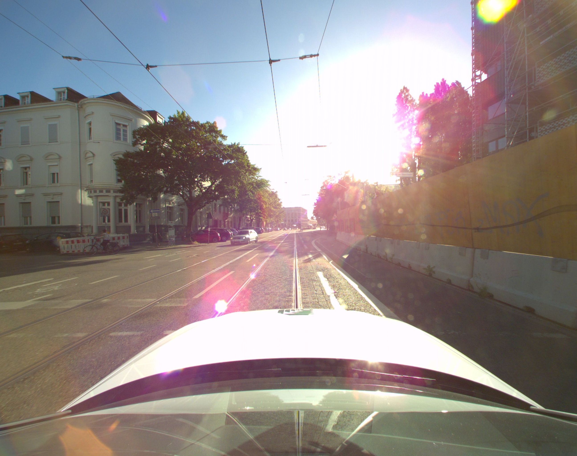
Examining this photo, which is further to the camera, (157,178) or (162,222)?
(162,222)

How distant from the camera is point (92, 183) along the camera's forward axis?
19.4 meters

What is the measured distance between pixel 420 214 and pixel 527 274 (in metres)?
3.54

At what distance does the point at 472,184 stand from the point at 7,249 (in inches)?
1111

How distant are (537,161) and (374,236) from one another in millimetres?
8259

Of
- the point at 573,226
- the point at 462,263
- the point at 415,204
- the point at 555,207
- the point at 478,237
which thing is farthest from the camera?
the point at 415,204

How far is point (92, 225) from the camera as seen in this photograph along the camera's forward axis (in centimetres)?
1948

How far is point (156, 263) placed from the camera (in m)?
9.61

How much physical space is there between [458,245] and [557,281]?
2.26 metres

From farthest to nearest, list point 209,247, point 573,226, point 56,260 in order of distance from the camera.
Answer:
point 209,247 → point 56,260 → point 573,226

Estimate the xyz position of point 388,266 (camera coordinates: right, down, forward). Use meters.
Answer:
(3.60, 1.47, 8.12)

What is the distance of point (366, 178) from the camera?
33158mm

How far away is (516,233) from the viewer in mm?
4161

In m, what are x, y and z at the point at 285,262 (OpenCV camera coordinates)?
(-0.29, 1.47, 8.97)

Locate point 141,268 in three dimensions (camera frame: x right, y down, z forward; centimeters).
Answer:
(-601, 163, 861)

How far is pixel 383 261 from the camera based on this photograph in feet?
30.4

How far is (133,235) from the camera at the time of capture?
20.5 metres

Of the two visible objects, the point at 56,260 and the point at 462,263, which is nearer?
the point at 462,263

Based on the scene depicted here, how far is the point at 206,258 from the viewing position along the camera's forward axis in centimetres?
1074

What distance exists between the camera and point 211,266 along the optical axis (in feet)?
28.3

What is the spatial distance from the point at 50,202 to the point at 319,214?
54.8 meters

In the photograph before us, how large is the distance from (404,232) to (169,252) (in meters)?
13.9

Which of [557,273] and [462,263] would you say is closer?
[557,273]
